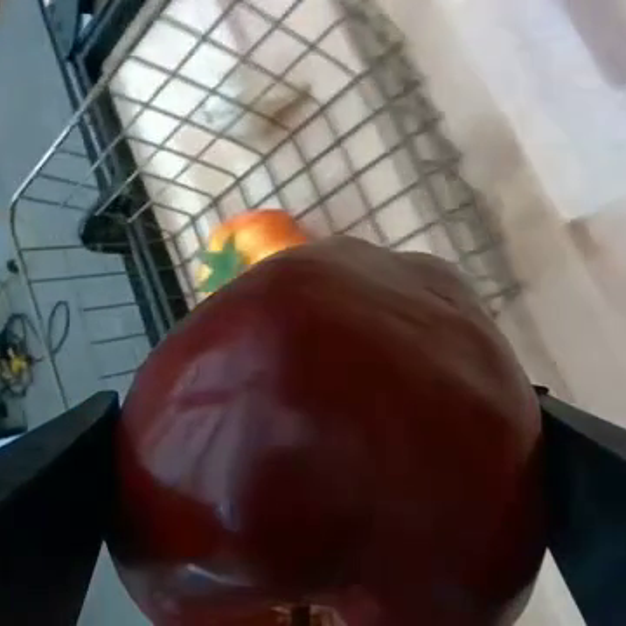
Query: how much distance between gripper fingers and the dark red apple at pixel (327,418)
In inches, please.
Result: Around 1.4 in to the dark red apple at pixel (327,418).
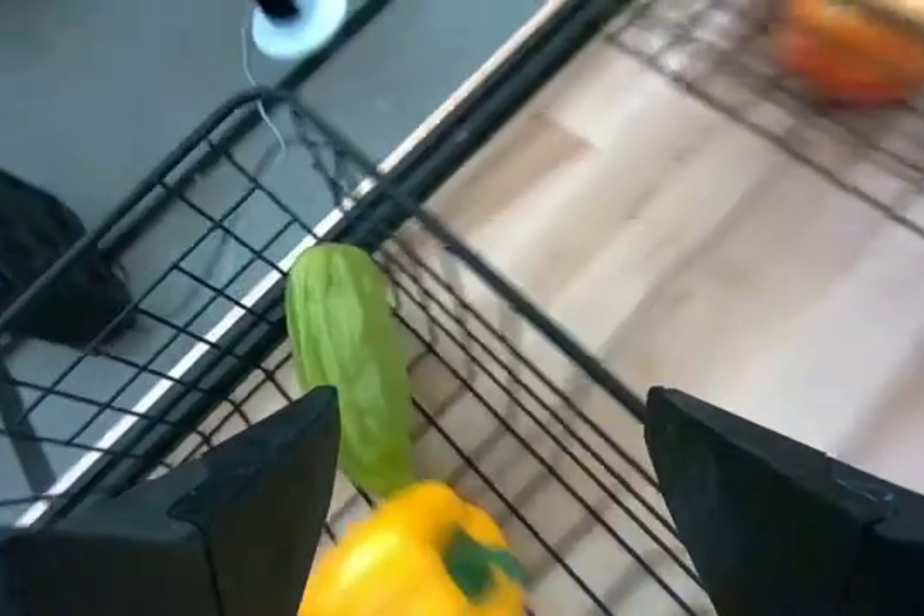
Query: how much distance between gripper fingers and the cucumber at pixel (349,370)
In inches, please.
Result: Around 5.9 in to the cucumber at pixel (349,370).
